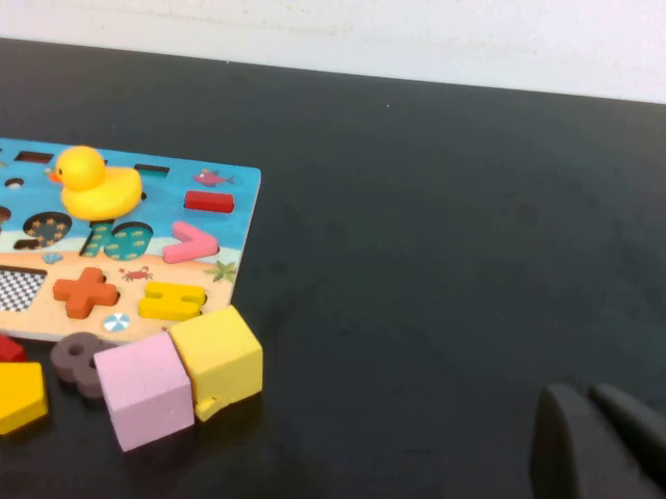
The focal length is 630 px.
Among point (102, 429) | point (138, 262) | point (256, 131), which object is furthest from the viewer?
point (256, 131)

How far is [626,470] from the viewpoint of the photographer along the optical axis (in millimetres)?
83

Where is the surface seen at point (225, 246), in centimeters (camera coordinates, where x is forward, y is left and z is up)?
(39.1, 6.2, 0.6)

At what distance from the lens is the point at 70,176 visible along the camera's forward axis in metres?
0.373

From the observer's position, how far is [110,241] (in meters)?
0.382

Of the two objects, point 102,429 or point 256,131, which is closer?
point 102,429

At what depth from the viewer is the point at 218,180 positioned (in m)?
0.441

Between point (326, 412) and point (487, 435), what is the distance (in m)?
0.080

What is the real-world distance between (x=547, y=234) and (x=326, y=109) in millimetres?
212

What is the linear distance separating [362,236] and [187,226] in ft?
0.371

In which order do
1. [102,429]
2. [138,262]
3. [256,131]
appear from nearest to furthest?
[102,429] → [138,262] → [256,131]

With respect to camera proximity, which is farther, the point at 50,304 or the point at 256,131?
the point at 256,131

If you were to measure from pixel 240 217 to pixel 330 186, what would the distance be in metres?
0.076

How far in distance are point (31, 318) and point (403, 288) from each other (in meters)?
0.208

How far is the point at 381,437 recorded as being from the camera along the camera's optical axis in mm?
305

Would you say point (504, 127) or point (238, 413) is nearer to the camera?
point (238, 413)

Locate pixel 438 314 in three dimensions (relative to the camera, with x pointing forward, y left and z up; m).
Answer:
(0.370, -0.067, -0.034)

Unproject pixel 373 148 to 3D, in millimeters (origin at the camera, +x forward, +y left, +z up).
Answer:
(498, -38, 86)

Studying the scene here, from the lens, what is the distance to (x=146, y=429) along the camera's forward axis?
0.282m

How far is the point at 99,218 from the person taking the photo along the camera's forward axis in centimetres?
38.8

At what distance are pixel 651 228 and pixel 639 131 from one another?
148 mm

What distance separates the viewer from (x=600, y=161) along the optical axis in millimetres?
519

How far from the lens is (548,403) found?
108mm
